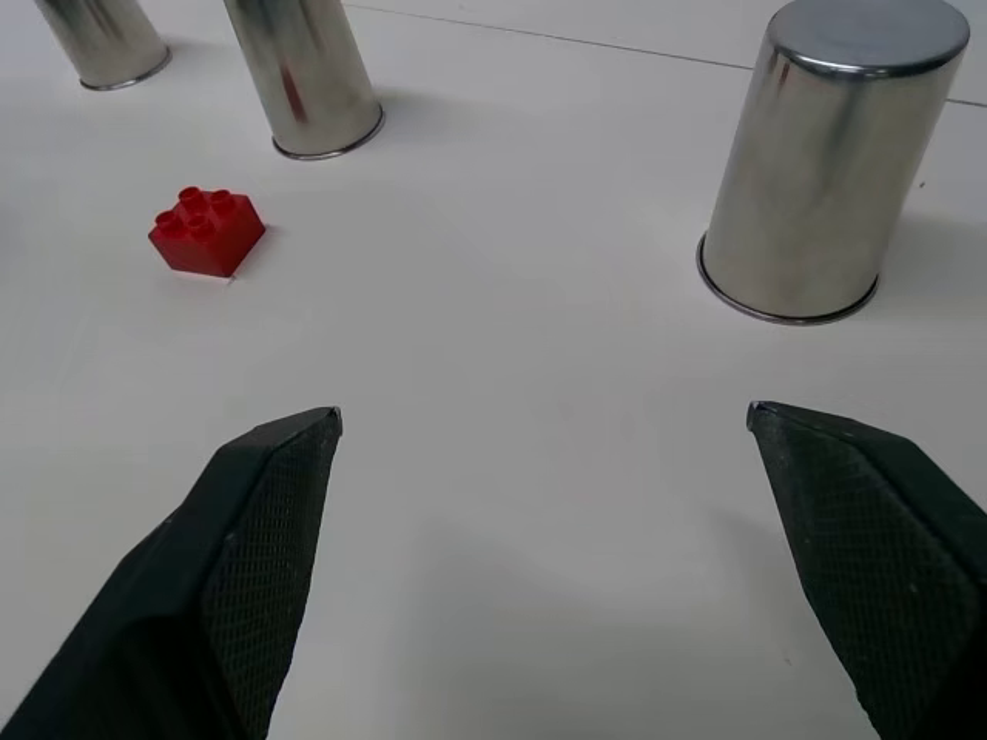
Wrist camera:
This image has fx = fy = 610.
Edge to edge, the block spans 3cm.
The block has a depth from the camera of 23cm.
